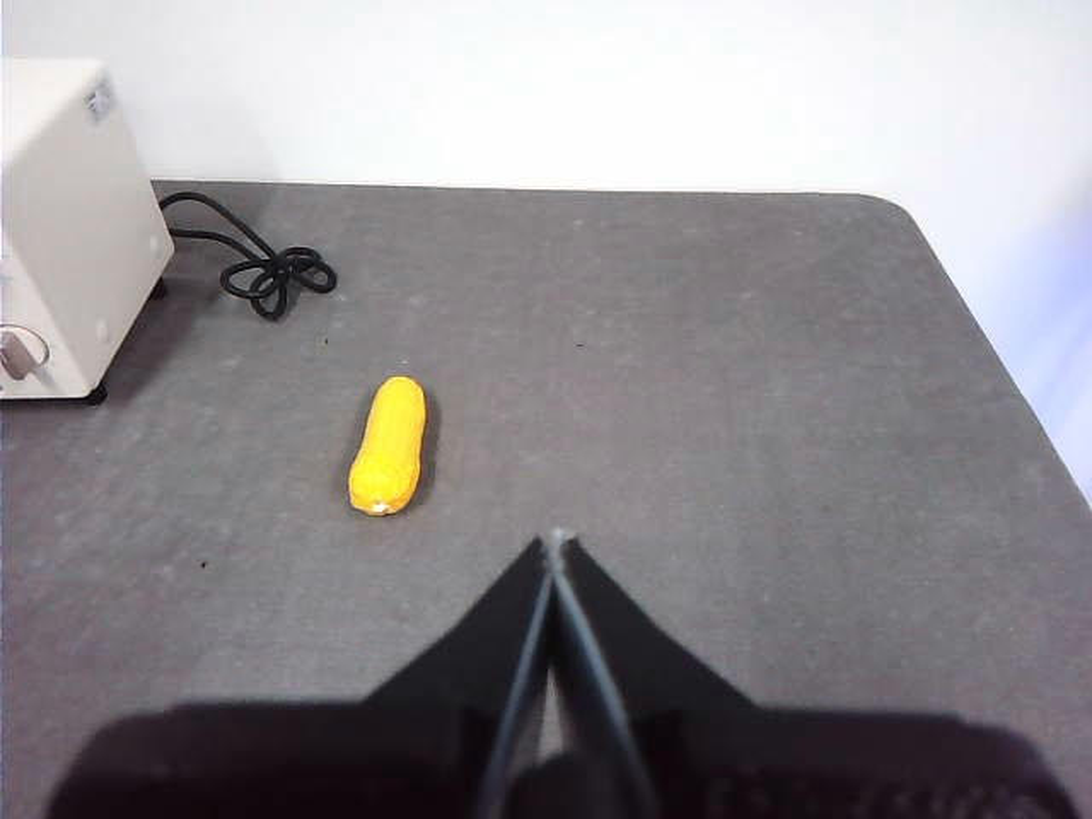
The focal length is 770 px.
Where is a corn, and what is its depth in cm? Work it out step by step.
Pixel: (389, 446)
Endpoints: (362, 437), (424, 457)
Span in the image = √((424 − 362)² + (457 − 437)²) = 65 px
Actual span ≈ 4.5 cm
Depth = focal length × actual span / span in the image = 770 × 4.5 / 65 = 53.3 cm
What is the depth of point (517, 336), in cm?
68.6
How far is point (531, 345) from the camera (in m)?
0.676
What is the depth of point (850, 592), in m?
0.503
